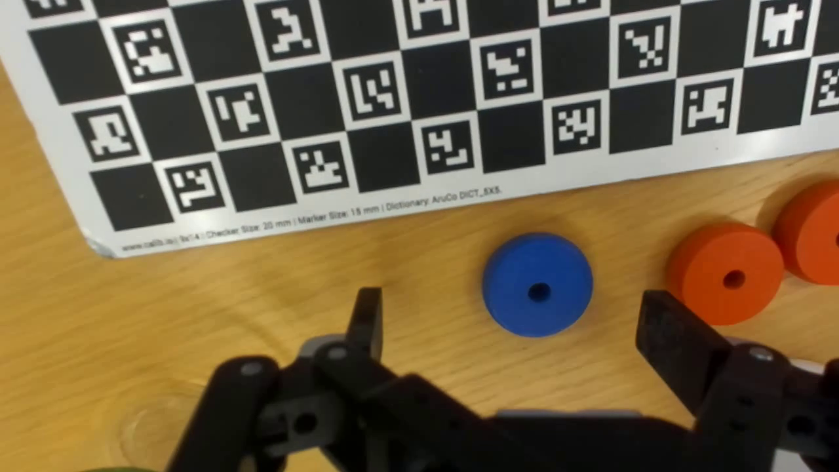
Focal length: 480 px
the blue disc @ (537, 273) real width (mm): 37
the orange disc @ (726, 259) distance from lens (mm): 162
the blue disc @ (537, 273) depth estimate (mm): 162
